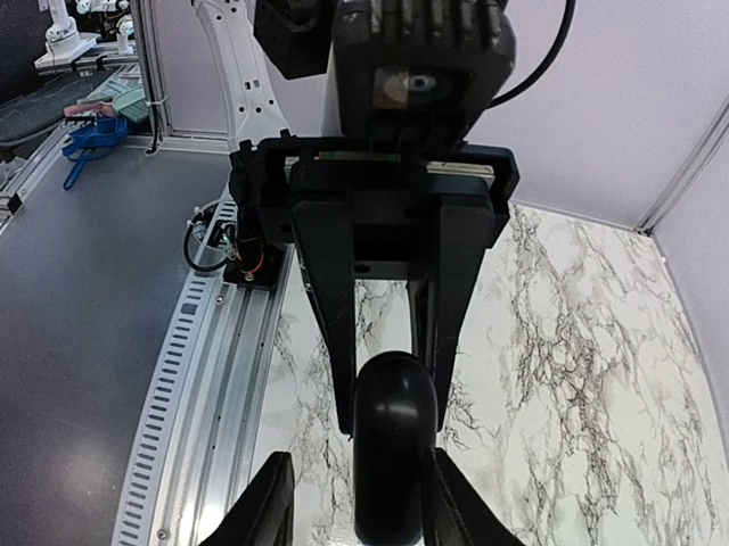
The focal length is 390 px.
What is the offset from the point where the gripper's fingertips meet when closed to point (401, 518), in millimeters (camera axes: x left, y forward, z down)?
(-13, 6, 21)

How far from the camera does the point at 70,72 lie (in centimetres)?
82.4

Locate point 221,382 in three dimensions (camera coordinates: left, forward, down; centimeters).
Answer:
(14.2, 39.2, 12.0)

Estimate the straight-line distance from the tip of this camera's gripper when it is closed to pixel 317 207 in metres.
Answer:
0.08

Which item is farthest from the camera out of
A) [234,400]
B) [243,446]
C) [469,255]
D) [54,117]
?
[54,117]

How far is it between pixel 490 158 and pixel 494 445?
355 millimetres

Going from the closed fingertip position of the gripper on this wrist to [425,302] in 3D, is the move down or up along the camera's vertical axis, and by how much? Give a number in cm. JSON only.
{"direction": "up", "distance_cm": 4.0}

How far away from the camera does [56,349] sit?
14.76 inches

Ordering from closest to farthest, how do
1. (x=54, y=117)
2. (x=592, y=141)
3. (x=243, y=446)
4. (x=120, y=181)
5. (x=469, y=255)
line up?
1. (x=469, y=255)
2. (x=243, y=446)
3. (x=120, y=181)
4. (x=592, y=141)
5. (x=54, y=117)

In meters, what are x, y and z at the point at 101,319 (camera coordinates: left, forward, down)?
(0.309, 0.411, 0.060)

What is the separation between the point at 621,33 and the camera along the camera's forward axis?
16.90 inches

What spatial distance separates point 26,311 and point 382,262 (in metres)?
0.51

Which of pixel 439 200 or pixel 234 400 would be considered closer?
pixel 439 200

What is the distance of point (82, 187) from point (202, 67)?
0.28 metres

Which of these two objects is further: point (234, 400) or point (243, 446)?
point (234, 400)

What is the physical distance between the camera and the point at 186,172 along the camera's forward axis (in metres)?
0.58

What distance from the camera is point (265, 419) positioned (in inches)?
14.77

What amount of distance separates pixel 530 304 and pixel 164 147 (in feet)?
2.12

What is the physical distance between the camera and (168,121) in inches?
24.42

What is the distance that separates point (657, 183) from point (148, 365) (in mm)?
937

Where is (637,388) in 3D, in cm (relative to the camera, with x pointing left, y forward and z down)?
(-40.5, 44.5, 16.9)

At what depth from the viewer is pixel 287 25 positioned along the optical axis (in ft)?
0.62

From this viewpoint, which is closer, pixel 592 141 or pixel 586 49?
pixel 586 49

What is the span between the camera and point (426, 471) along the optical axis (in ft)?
0.30

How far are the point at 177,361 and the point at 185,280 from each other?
0.363 ft

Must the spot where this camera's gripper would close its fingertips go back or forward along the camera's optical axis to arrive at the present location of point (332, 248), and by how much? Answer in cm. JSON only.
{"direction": "forward", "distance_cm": 3.1}

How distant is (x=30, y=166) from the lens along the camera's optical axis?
555mm
